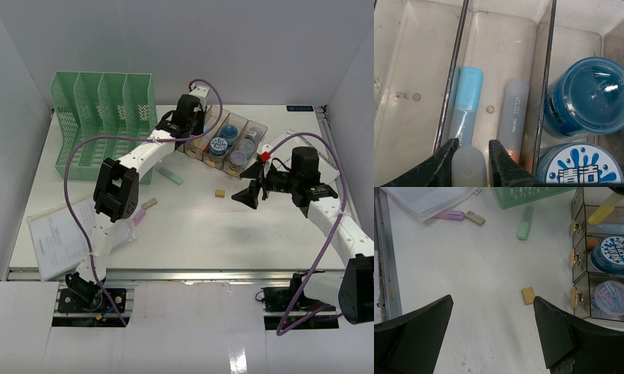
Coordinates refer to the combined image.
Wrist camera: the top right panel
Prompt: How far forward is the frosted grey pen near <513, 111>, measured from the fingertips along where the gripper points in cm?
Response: About 8 centimetres along the axis.

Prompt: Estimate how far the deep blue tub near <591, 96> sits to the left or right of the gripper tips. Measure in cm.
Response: 9 centimetres to the right, more or less.

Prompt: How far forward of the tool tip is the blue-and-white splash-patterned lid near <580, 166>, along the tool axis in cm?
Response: 1 centimetre more.

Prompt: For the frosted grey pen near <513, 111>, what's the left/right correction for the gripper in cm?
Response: I'd say 4 centimetres to the right.

